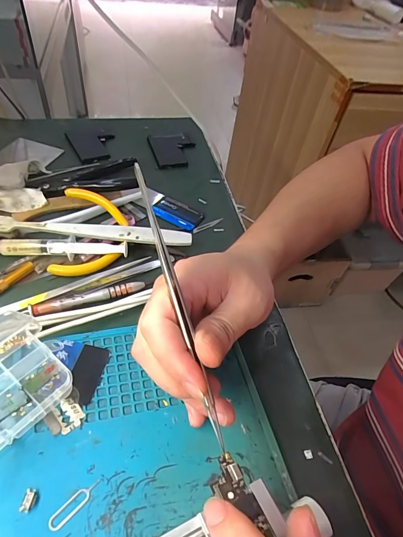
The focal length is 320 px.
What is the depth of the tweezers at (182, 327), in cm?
17.0
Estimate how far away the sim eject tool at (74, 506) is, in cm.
18.3
